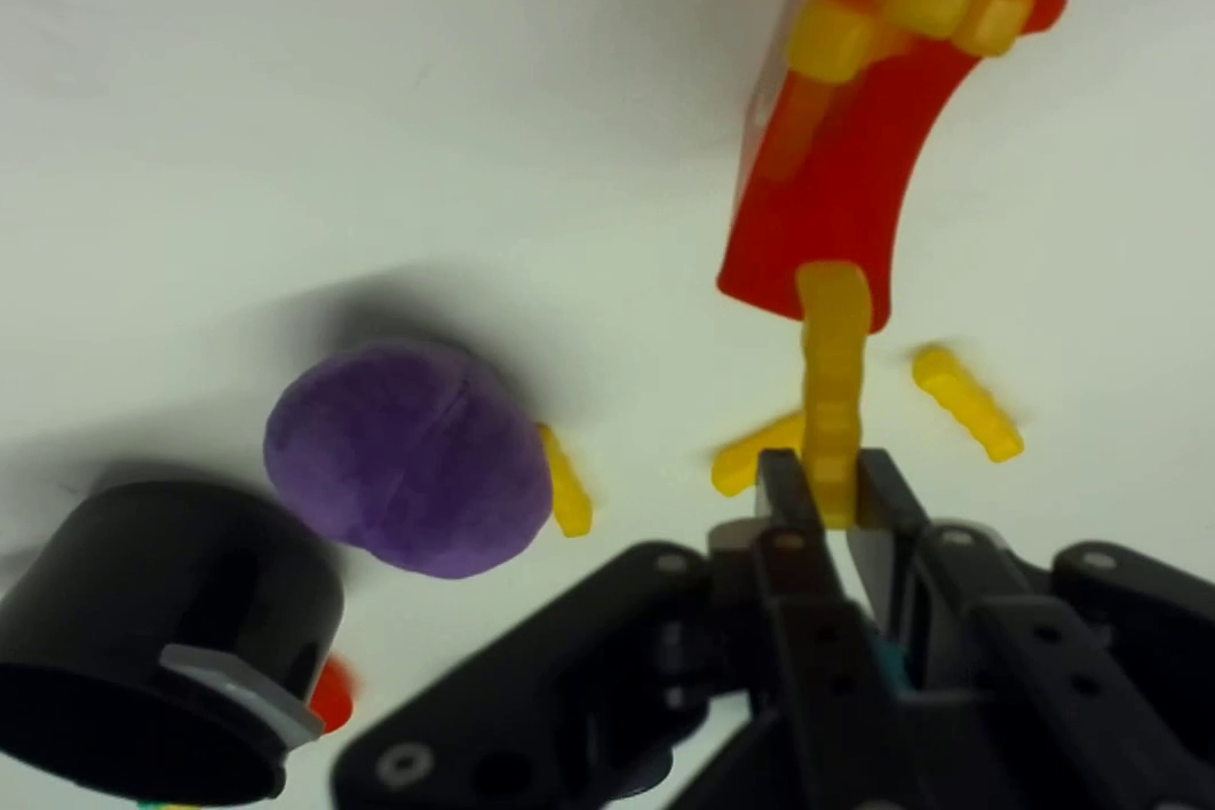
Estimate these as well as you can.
Operator: What's the purple toy @ 406,458's width?
Robot: 8.7 centimeters
Operator: Estimate the distance that separates the purple toy @ 406,458 and the red box @ 831,196.
Robot: 13.7 centimeters
